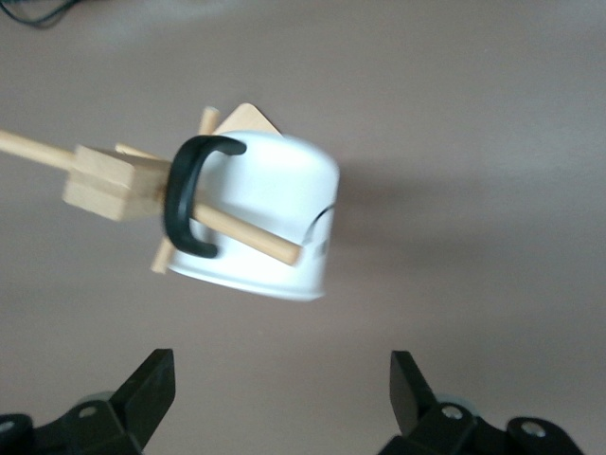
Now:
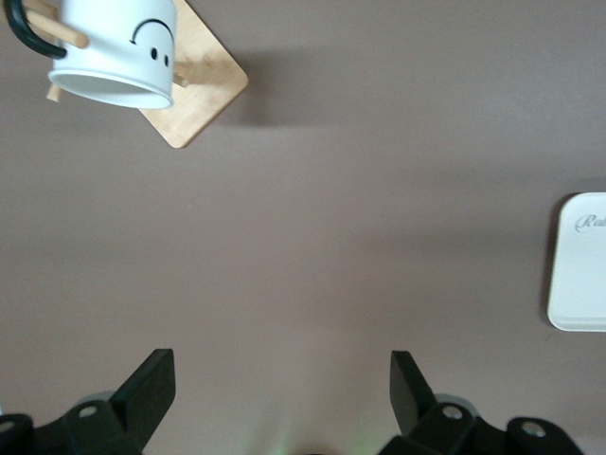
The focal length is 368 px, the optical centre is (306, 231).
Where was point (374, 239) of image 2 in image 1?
[481, 359]
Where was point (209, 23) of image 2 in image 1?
[285, 131]
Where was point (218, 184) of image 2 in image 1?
[296, 307]
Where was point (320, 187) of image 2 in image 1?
[417, 304]
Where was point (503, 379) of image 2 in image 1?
out of view
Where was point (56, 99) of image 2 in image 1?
[162, 271]
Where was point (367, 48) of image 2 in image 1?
[464, 153]
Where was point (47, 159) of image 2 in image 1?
[87, 289]
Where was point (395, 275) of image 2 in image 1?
[507, 398]
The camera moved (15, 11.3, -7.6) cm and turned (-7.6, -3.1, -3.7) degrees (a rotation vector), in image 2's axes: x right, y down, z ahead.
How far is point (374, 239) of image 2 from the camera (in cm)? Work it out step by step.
In image 1: (481, 359)
Lens distortion: small
With the camera's turn undone = (481, 359) rotated by (7.6, 3.1, 3.7) degrees = (492, 320)
Parallax in x = 492 − 374 = 118 px
Pixels from centre = 492 − 306 = 186 px
Depth = (focal length × move right − pixels from centre × move ahead) / parallax = (368 × 15 − 186 × (-7.6)) / 118 = (5520 − (-1413.6)) / 118 = 6933.6 / 118 = 58.8 cm
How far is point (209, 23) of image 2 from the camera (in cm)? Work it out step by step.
In image 1: (285, 131)
Lens distortion: small
With the camera's turn undone = (285, 131) rotated by (7.6, 3.1, 3.7) degrees = (313, 76)
Parallax in x = 313 − 209 = 104 px
Pixels from centre = 313 − 306 = 7 px
Depth = (focal length × move right − pixels from centre × move ahead) / parallax = (368 × 15 − 7 × (-7.6)) / 104 = (5520 − (-53.2)) / 104 = 5573.2 / 104 = 53.6 cm
